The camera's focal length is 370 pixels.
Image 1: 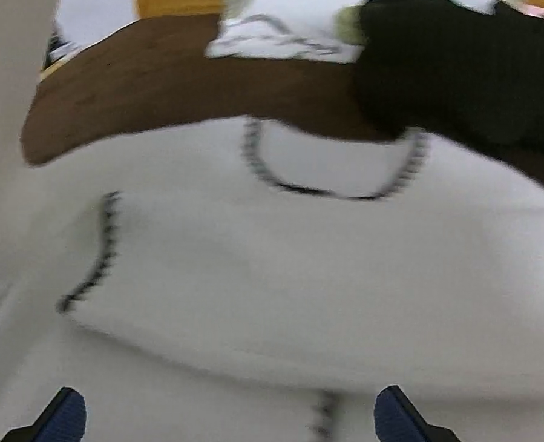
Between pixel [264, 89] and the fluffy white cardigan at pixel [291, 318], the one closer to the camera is the fluffy white cardigan at pixel [291, 318].
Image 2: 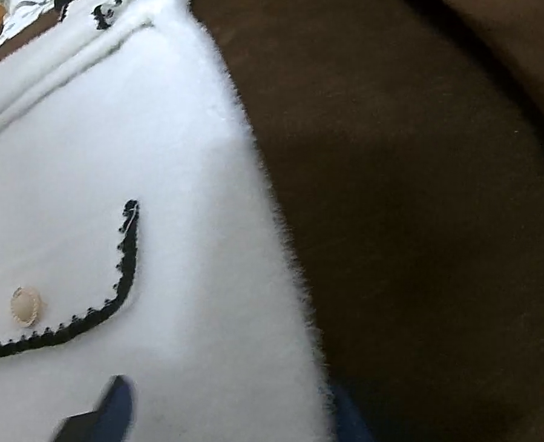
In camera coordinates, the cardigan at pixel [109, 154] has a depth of 19.9 centimeters.
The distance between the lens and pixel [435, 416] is 9.4 centimeters.
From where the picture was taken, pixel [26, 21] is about 59.6 centimeters away.
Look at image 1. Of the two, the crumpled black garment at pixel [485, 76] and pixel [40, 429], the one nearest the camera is pixel [40, 429].
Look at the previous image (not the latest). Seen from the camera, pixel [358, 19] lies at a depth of 49.1 centimeters.
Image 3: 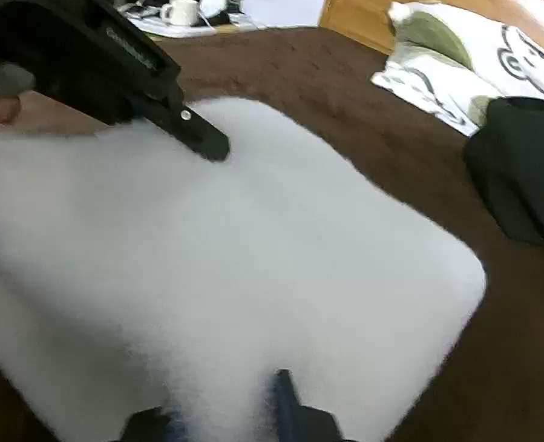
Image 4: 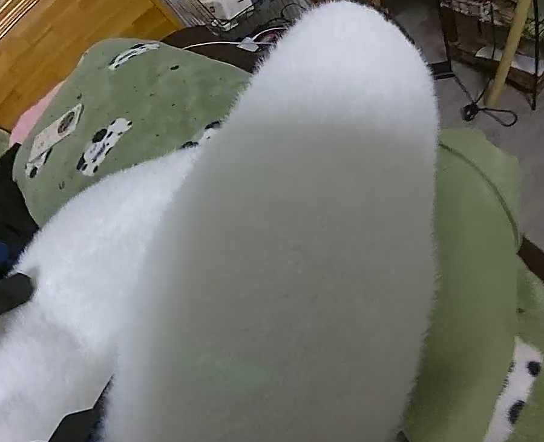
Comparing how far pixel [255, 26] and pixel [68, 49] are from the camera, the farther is pixel [255, 26].
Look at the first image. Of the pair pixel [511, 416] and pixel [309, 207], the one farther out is pixel [309, 207].
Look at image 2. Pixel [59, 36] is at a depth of 26.0 centimeters.
